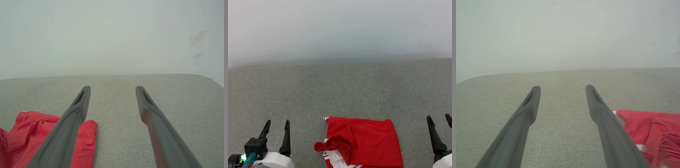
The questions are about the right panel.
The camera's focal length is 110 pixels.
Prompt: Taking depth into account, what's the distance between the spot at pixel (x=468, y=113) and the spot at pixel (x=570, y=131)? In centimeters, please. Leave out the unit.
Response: 25.7

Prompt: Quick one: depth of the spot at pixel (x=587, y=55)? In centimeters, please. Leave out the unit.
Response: 63.1

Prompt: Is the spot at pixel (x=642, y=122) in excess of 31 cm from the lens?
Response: No

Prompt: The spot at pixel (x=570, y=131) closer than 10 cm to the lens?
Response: No

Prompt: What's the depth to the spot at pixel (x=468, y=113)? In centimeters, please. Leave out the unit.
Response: 27.8

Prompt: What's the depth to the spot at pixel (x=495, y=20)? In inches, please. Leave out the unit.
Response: 20.0

